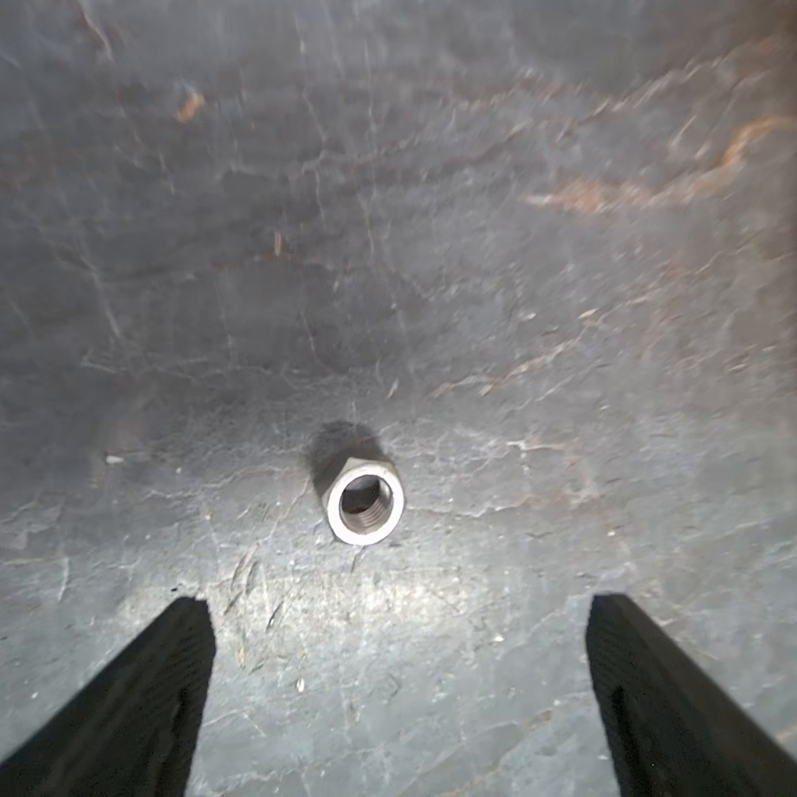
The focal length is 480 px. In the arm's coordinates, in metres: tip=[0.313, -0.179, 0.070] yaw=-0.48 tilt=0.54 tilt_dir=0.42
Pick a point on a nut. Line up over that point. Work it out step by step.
Nut: pixel (365, 498)
Spot straight below the gripper: (337, 539)
Offset right in the picture ≈ 0.012 m
Offset up in the picture ≈ 0.007 m
Picture right, in the arm's axes = (cos(yaw), sin(yaw)) = (cos(-0.48), sin(-0.48)) = (0.887, -0.462)
Picture up, in the arm's axes = (-sin(yaw), cos(yaw)) = (0.462, 0.887)
Move = offset right · picture right + offset up · picture up = 0.012 · (0.887, -0.462) + 0.007 · (0.462, 0.887) = (0.014, 0.001) m
Goal = tip + move = (0.313, -0.179) + (0.014, 0.001) = (0.327, -0.178) m
Length of the move = √(0.014² + 0.001²) = 0.014 m
Already lined up (within 0.02 m)? 0.014 < 0.02, so yes
